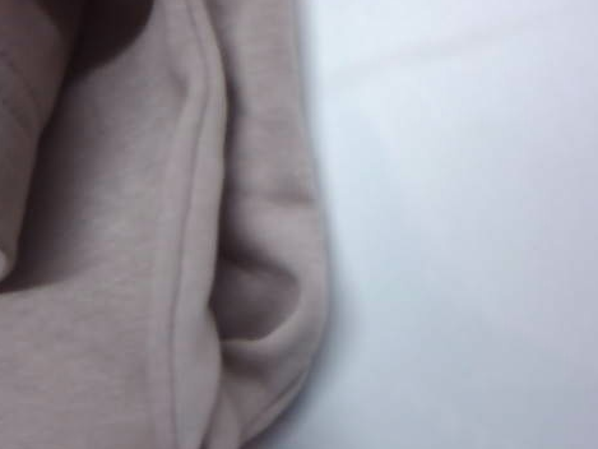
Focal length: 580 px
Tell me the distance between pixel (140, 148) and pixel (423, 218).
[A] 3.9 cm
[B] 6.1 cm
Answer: [B] 6.1 cm
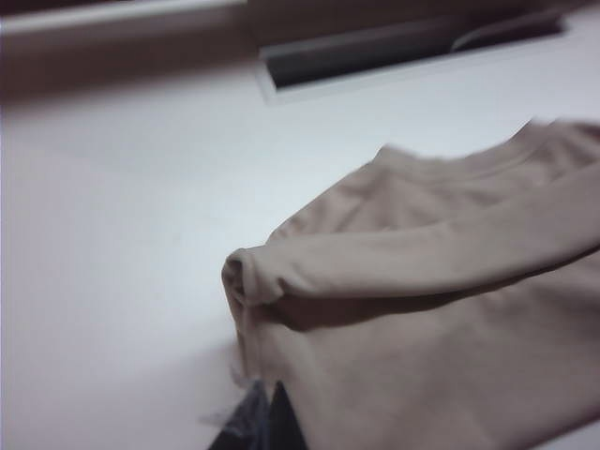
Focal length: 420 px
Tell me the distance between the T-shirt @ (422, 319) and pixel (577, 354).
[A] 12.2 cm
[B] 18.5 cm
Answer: [A] 12.2 cm
